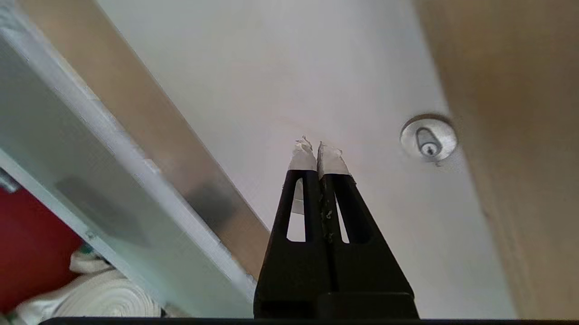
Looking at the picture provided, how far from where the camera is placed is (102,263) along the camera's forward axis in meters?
0.600

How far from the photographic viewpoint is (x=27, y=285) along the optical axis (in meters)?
0.594

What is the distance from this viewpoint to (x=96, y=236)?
56.1 centimetres

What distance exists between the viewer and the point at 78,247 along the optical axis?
0.664 metres

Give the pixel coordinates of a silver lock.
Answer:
(428, 137)

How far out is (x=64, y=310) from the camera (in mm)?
545

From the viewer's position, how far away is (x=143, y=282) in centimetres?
60.9

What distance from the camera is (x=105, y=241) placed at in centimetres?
56.3

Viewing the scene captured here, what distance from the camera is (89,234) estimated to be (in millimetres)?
555
